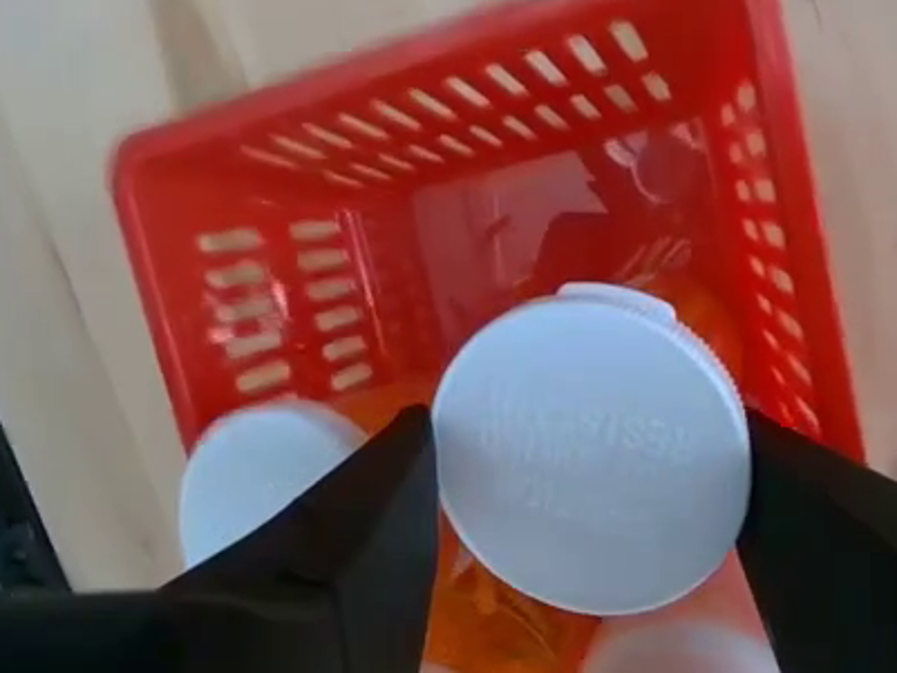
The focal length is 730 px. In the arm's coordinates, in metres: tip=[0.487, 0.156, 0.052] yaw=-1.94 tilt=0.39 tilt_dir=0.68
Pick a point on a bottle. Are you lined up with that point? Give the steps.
Bottle: pixel (591, 446)
Where the gripper would land: (594, 437)
Gap right in the image ≈ 0.004 m
Gap up in the image ≈ 0.005 m
Image right, in the arm's axes = (cos(yaw), sin(yaw)) = (cos(-1.94), sin(-1.94)) = (-0.361, -0.933)
Image up, in the arm's axes = (-sin(yaw), cos(yaw)) = (0.933, -0.361)
Move = gap right × image right + gap up × image up = 0.004 × (-0.361, -0.933) + 0.005 × (0.933, -0.361) = (0.003, -0.006) m
Target = tip + move = (0.487, 0.156) + (0.003, -0.006) = (0.490, 0.150) m
Distance to move = √(0.003² + (-0.006)²) = 0.007 m
Lined up (within 0.02 m)? 0.007 < 0.02, so yes
